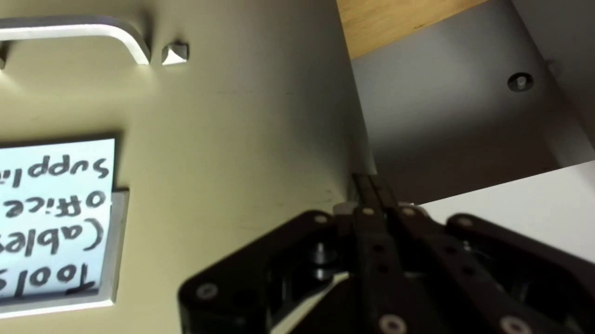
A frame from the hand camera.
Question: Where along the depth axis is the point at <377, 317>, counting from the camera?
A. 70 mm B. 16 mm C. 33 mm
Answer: A

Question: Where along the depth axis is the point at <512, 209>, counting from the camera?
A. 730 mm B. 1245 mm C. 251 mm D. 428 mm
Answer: A

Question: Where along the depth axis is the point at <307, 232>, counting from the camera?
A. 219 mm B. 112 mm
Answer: B

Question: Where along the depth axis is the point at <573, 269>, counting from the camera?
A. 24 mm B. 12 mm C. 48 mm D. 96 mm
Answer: D

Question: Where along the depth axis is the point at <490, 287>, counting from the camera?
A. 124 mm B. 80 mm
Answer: B

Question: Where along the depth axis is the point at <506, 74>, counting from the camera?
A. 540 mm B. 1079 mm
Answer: B

